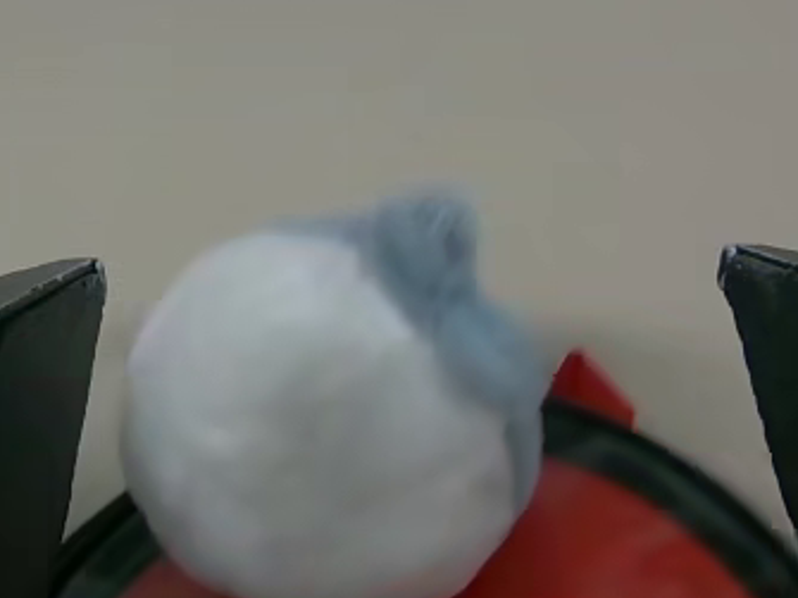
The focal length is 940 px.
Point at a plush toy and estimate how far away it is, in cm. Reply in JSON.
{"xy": [332, 418], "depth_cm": 14.5}
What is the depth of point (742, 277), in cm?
9.8
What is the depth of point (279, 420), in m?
0.146
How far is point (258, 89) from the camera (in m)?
0.378
